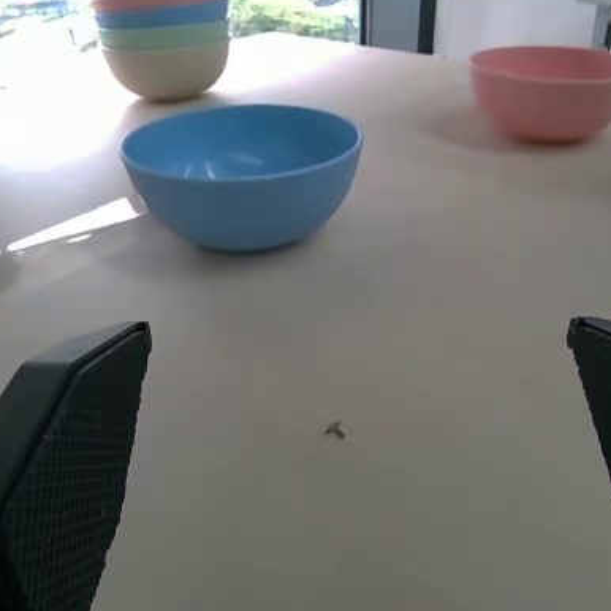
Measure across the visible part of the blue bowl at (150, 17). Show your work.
Physical size ≈ 12.0 cm
Edge pixels: (99, 24), (227, 9)
Size in pixels = sqrt((227 - 99)^2 + (24 - 9)^2) = 129 px
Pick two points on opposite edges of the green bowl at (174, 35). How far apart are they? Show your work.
Physical size ≈ 11.9 cm
Edge pixels: (102, 41), (226, 32)
Size in pixels = sqrt((226 - 102)^2 + (41 - 32)^2) = 124 px
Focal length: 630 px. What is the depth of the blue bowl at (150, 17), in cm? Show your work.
Depth = focal length * physical size / size in pixels = 630 * 12.0 / 129 = 58.6 cm
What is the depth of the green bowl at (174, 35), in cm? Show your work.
Depth = focal length * physical size / size in pixels = 630 * 11.9 / 124 = 60.5 cm
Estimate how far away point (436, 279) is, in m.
0.315
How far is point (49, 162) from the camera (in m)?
0.511
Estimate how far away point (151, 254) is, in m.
0.357
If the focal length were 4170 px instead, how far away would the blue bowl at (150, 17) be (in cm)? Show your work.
Depth = focal length * physical size / size in pixels = 4170 * 12.0 / 129 = 387.9 cm
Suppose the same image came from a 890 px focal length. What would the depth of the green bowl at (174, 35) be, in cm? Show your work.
Depth = focal length * physical size / size in pixels = 890 * 11.9 / 124 = 85.4 cm
